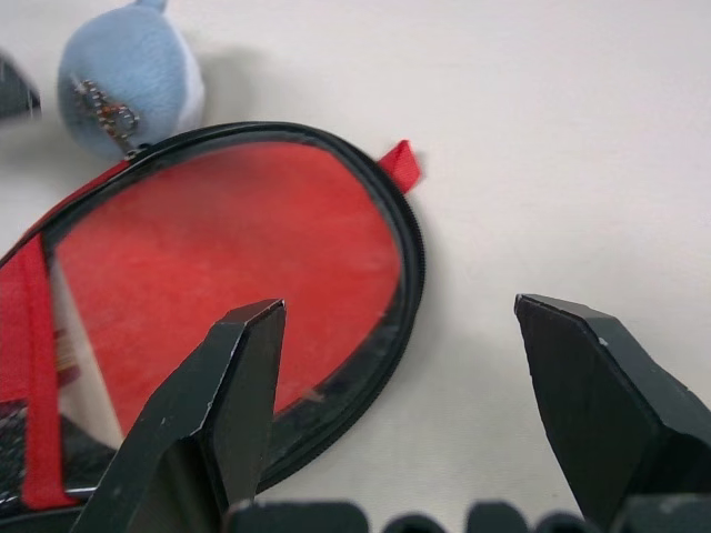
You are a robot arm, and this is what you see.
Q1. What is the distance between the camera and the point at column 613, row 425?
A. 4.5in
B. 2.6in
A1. B.

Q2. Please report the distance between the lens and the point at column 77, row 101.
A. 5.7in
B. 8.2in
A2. B.

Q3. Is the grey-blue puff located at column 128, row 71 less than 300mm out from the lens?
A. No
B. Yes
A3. B.

